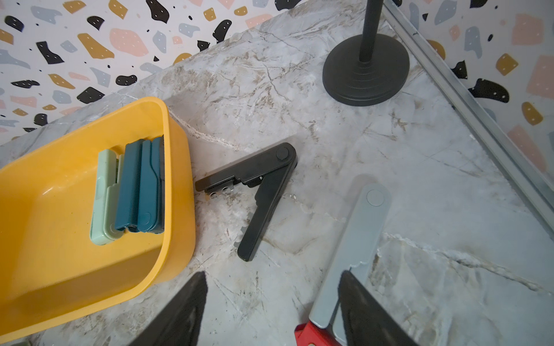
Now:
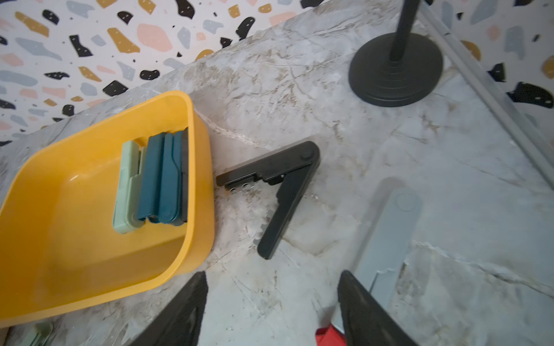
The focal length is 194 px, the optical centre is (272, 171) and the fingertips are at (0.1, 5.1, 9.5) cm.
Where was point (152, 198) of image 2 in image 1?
[130, 207]
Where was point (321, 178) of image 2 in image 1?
[298, 178]
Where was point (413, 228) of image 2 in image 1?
[383, 221]
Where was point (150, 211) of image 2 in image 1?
[129, 220]
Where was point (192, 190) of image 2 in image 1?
[168, 196]
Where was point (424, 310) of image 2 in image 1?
[396, 298]
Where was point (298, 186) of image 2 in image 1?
[276, 187]
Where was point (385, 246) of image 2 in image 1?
[358, 240]
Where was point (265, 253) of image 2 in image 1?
[245, 255]
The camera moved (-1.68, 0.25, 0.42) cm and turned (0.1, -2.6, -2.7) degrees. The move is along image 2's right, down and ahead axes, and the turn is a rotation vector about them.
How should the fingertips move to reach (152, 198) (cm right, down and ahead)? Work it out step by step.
Same point in image 1: (130, 207)
Lens distortion: small
Without the rotation = (130, 207) rotated by (-0.1, 2.6, 2.7) degrees = (142, 200)
Parallax in x = 142 - 152 = -10 px
Pixels from centre = 142 - 272 = -130 px
Depth = (focal length · move right - pixels from centre · move ahead) / parallax = (194 · (-1.68) - (-130) · 0.42) / (-10) = (-325.92 - (-54.6)) / (-10) = -271.32 / (-10) = 27.1 cm
Right of the camera ≈ -16.9 cm
Down from the camera ≈ 3.5 cm
Offset = (right, down, depth) - fingertips = (-16.9, 3.5, 27.1) - (0.1, 5.1, 9.5) = (-17.0, -1.6, 17.6) cm
Between the fingers? no
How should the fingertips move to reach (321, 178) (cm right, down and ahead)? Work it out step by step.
Same point in image 1: (298, 178)
Lens distortion: small
Without the rotation = (298, 178) rotated by (-0.1, 2.6, 2.7) degrees = (307, 180)
Parallax in x = 307 - 321 = -14 px
Pixels from centre = 307 - 272 = 35 px
Depth = (focal length · move right - pixels from centre · move ahead) / parallax = (194 · (-1.68) - 35 · 0.42) / (-14) = (-325.92 - 14.7) / (-14) = -340.62 / (-14) = 24.3 cm
Right of the camera ≈ 6.0 cm
Down from the camera ≈ 0.8 cm
Offset = (right, down, depth) - fingertips = (6.0, 0.8, 24.3) - (0.1, 5.1, 9.5) = (5.9, -4.3, 14.8) cm
Between the fingers? no
